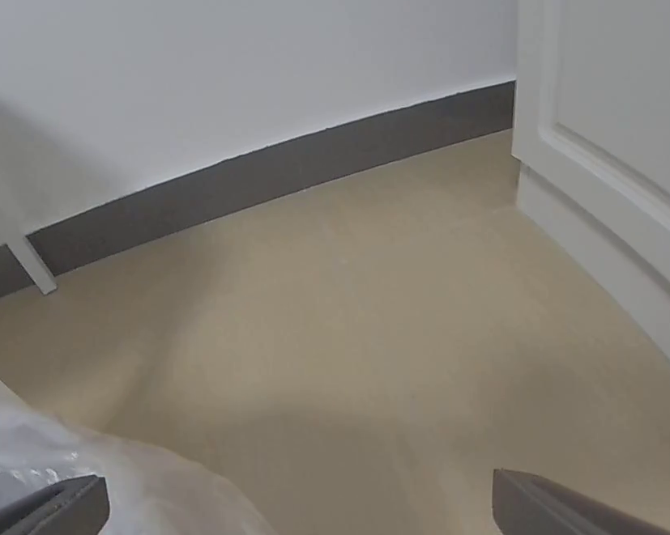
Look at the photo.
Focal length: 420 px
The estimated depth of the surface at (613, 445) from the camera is 0.325 meters.
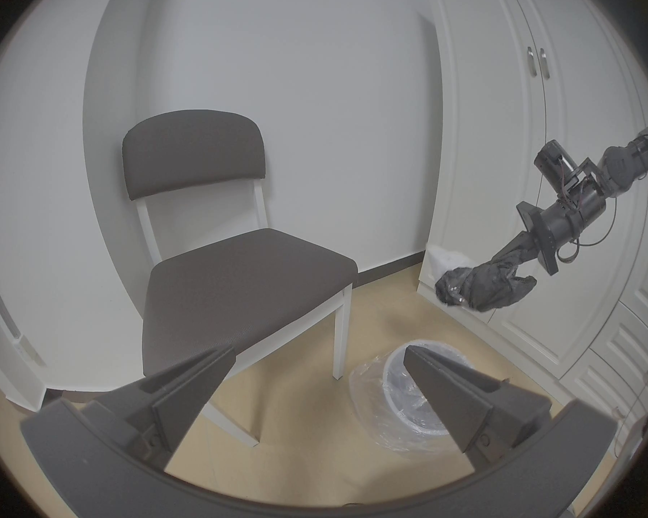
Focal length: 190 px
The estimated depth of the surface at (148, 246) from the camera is 0.356 meters.
